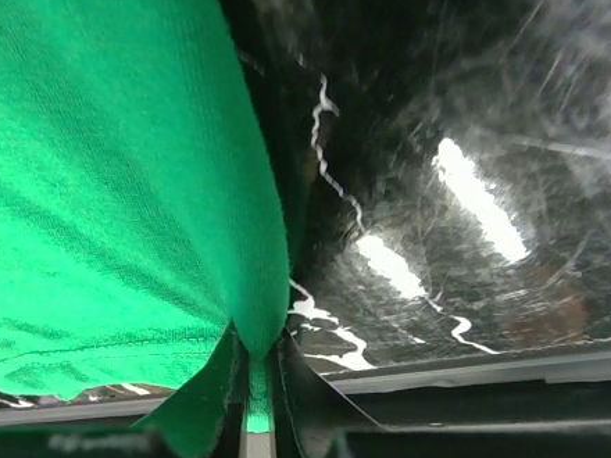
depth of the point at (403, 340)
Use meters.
About 0.140 m.
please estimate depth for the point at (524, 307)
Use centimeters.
The camera is 11.8 cm from the point at (524, 307).
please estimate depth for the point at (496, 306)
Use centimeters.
Estimated at 12.0 cm.
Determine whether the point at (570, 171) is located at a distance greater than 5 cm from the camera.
Yes
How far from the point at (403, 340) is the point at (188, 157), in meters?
My estimate is 0.077 m.
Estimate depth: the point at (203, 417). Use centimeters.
Maybe 8.3 cm.
